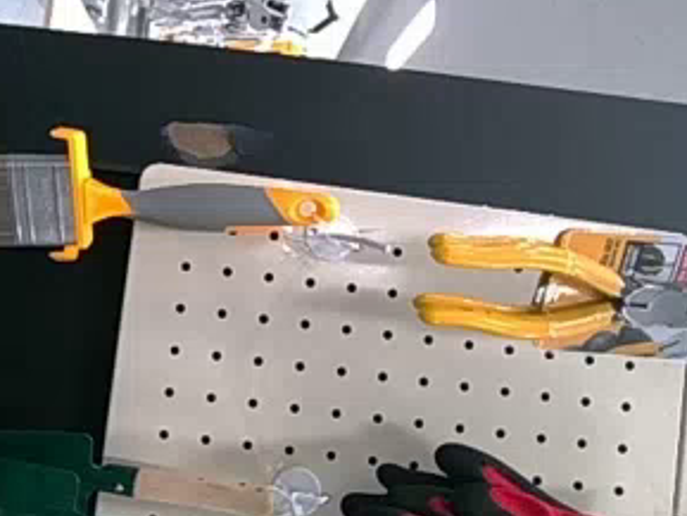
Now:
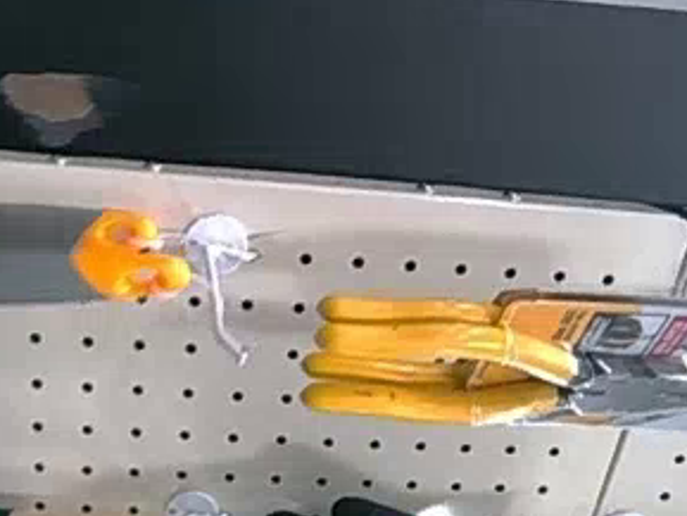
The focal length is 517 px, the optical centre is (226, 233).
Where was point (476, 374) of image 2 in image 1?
[549, 299]
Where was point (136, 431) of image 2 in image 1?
[253, 402]
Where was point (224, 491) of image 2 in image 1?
[326, 469]
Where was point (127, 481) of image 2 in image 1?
[240, 454]
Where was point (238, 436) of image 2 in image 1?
[341, 412]
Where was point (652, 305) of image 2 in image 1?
[668, 235]
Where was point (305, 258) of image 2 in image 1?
[397, 251]
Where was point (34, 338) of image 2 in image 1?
[179, 308]
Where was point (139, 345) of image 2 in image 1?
[263, 319]
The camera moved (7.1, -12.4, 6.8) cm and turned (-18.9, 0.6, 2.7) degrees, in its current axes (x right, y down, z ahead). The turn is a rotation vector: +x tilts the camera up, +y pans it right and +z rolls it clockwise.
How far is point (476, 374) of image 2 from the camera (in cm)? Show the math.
Same point in image 1: (549, 299)
Lens distortion: small
Corrected for the turn = (549, 299) rotated by (18.9, -0.6, -2.7) degrees = (546, 111)
Shift in y = 111 - 374 = -263 px
Pixels from centre = 111 - 233 = -122 px
Depth = (focal length * move down - pixels from centre * move ahead) / shift = (517 * (-12.4) - (-122) * 6.8) / (-263) = (-6410.8 - (-829.6)) / (-263) = -5581.2 / (-263) = 21.2 cm
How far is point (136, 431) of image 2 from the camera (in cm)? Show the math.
Same point in image 1: (253, 402)
Lens distortion: small
Corrected for the turn = (253, 402) rotated by (18.9, -0.6, -2.7) degrees = (250, 225)
Shift in y = 225 - 431 = -206 px
Pixels from centre = 225 - 233 = -8 px
Depth = (focal length * move down - pixels from centre * move ahead) / shift = (517 * (-12.4) - (-8) * 6.8) / (-206) = (-6410.8 - (-54.4)) / (-206) = -6356.4 / (-206) = 30.9 cm
